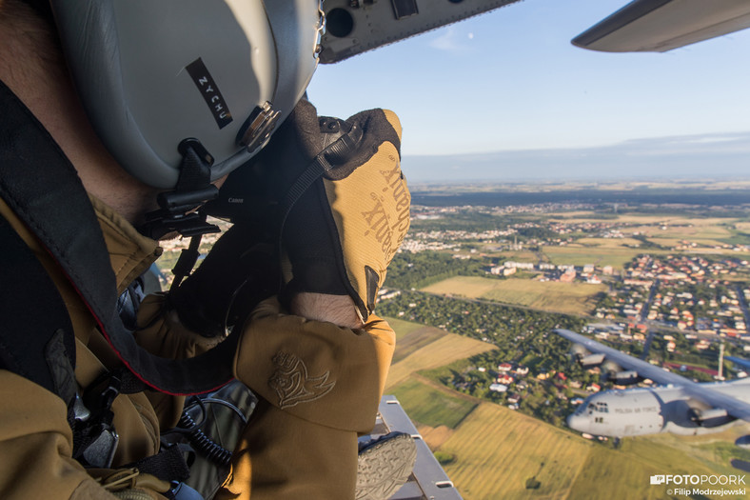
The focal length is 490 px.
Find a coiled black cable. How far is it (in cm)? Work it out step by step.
Position in the image: (204, 440)
Endpoints: (183, 411), (225, 466)
Size in the image = sqrt((225 - 183)^2 + (466 - 411)^2) = 69 px
Actual size: about 7.3 cm
Distance = focal length * actual size / size in the image = 490 * 7.3 / 69 = 51.8 cm
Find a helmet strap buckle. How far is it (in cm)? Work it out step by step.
Position in the image: (186, 197)
Endpoints: (158, 238), (205, 149)
Size in the image = sqrt((205 - 158)^2 + (238 - 149)^2) = 101 px
Actual size: about 7.4 cm
Distance = focal length * actual size / size in the image = 490 * 7.4 / 101 = 35.9 cm
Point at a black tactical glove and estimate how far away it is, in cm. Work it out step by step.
Position in the image: (340, 202)
Endpoints: (334, 118), (363, 320)
Size in the image = sqrt((363 - 334)^2 + (320 - 118)^2) = 204 px
Actual size: about 18.6 cm
Distance = focal length * actual size / size in the image = 490 * 18.6 / 204 = 44.7 cm
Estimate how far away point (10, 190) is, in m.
0.252
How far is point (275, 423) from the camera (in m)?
0.390
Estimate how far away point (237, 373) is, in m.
0.400
